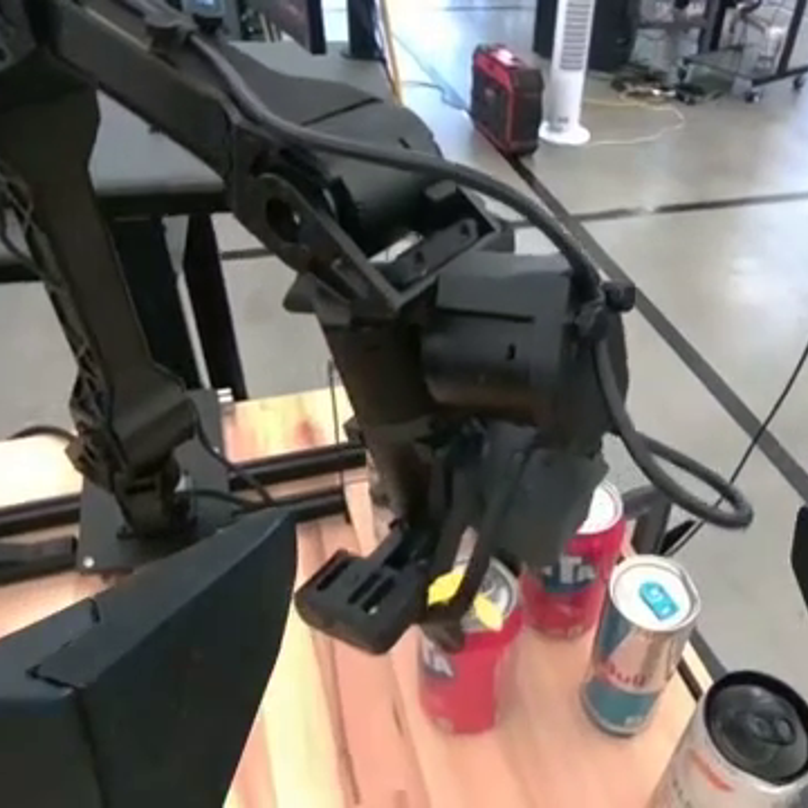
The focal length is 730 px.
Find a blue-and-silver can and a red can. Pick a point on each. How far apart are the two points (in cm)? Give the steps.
Blue-and-silver can: pixel (654, 602), depth ≈ 41.6 cm
Red can: pixel (564, 586), depth ≈ 49.6 cm
Difference in the image plane ≈ 4.4 cm
Depth difference = 49.6 − 41.6 = 8.0 cm
Distance = √(difference in the image plane² + depth difference²) = √(4.4² + 8.0²) = 9.1 cm
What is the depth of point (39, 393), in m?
2.058
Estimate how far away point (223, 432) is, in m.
0.736
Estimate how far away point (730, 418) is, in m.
2.152
